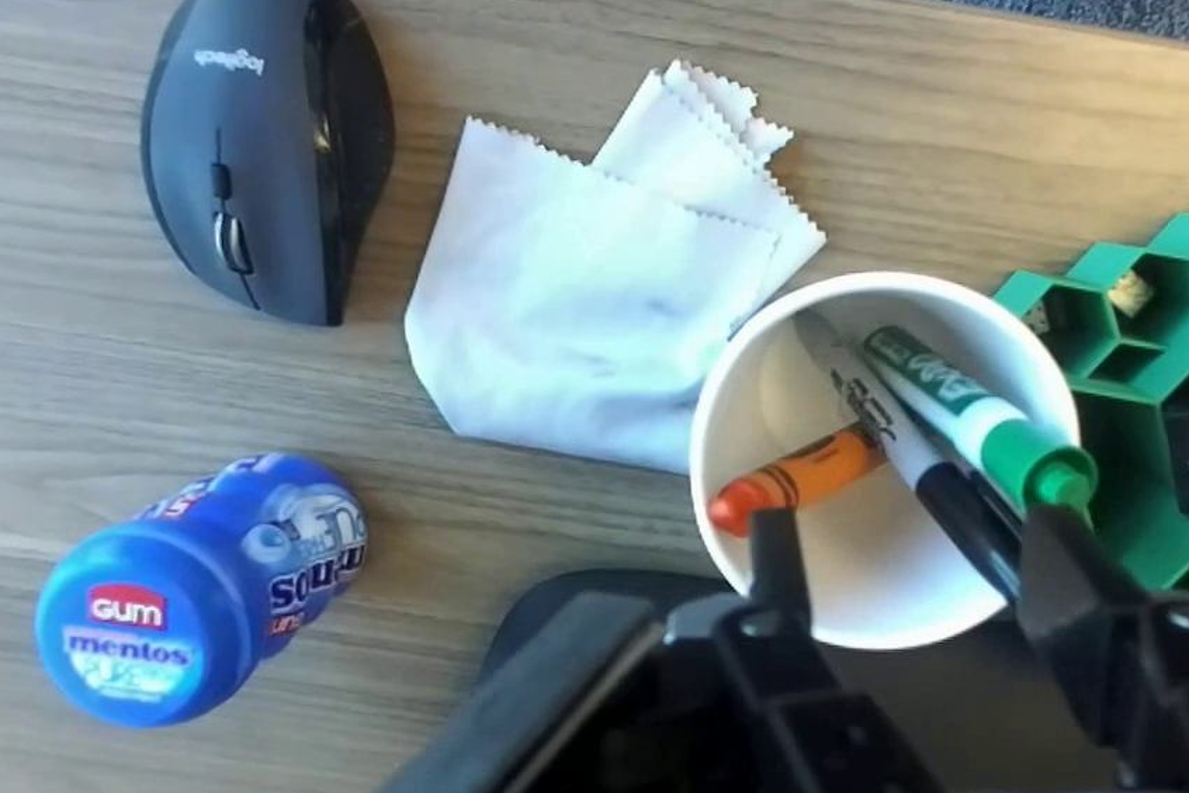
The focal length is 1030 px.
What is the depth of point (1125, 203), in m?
0.324
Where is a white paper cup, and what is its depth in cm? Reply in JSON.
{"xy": [859, 588], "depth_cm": 26.4}
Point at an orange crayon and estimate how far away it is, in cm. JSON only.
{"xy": [813, 475], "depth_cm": 25.9}
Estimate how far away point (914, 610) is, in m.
0.255
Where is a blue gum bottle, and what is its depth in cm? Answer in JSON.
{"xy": [207, 579], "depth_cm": 26.8}
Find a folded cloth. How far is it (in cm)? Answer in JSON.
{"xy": [599, 286], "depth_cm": 33.0}
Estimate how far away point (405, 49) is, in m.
0.323
